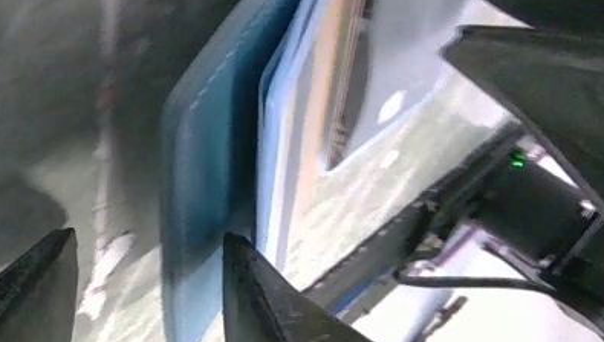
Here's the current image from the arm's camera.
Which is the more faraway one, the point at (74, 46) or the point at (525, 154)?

The point at (525, 154).

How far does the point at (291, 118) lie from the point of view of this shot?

6.0 inches.

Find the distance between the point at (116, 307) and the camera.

7.6 inches.

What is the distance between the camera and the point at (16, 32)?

4.1 inches.

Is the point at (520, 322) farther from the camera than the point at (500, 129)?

Yep.

